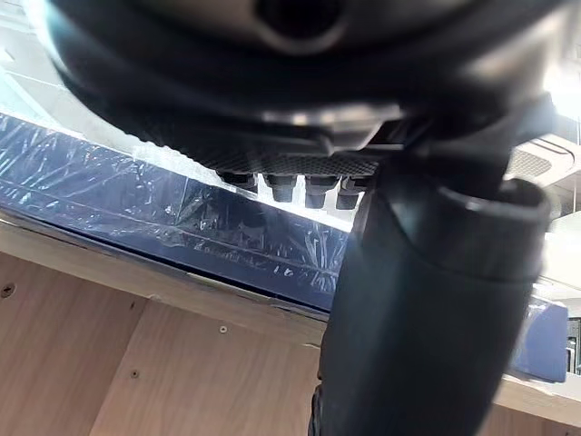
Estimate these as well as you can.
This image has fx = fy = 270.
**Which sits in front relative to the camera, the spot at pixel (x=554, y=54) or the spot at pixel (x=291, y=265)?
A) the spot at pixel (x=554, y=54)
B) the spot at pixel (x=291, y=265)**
A)

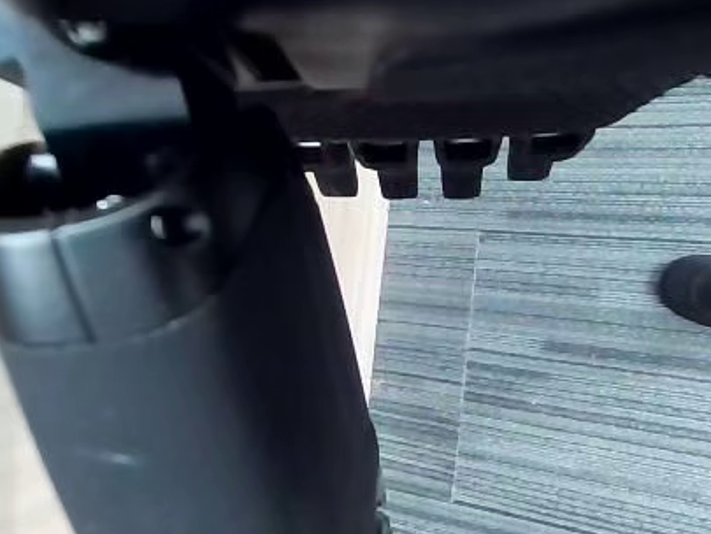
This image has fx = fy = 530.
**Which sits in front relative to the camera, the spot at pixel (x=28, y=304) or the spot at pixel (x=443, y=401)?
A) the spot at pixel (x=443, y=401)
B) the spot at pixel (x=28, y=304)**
B)

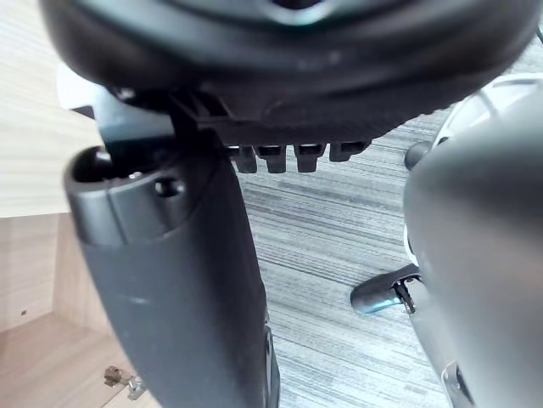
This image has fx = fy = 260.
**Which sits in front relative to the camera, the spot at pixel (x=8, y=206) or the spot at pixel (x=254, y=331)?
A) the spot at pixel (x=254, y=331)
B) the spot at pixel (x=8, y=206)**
A)

